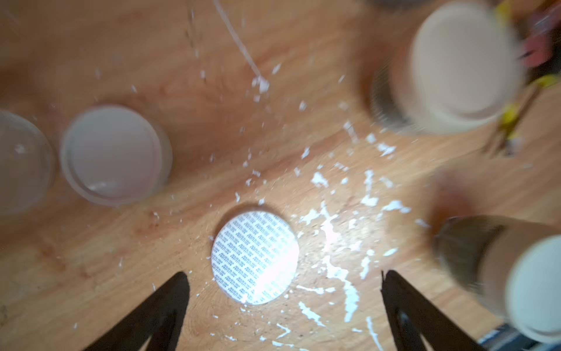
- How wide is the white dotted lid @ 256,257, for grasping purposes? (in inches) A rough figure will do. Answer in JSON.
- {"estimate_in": 3}
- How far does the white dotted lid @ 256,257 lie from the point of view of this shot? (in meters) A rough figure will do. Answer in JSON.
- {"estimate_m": 0.19}
